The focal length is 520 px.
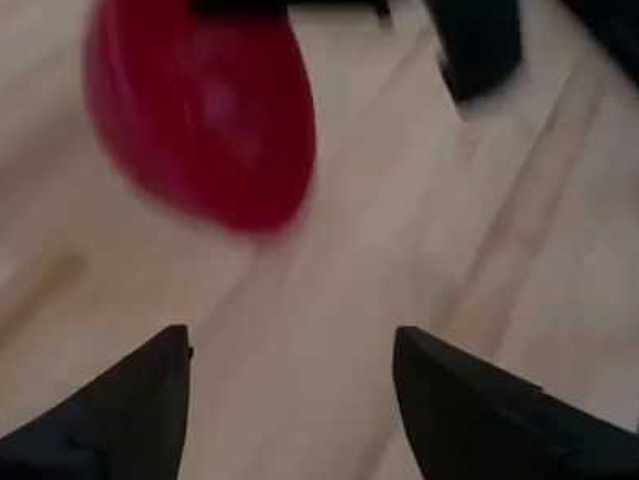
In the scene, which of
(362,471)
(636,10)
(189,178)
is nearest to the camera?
(189,178)

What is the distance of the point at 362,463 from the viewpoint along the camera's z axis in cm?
31.4

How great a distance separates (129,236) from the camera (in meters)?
0.279

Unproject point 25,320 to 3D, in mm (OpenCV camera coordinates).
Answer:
(-146, 40, 240)

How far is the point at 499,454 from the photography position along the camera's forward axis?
0.072m

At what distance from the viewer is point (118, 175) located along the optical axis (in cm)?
28.5

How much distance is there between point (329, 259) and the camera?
34.3 cm

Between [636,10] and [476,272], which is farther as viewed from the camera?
[636,10]

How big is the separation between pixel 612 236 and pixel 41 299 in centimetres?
48.1

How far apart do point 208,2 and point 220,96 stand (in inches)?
1.39

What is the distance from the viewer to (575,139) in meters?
0.520

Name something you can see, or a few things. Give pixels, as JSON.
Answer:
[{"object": "pink bowl", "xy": [202, 115]}]

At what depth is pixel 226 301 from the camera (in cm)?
29.8

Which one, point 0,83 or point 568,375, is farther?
point 568,375

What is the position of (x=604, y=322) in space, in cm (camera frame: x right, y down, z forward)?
(23.7, 7.0, 46.9)

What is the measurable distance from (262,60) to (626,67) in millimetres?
528

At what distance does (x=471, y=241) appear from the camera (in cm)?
41.4

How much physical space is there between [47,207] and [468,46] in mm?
218
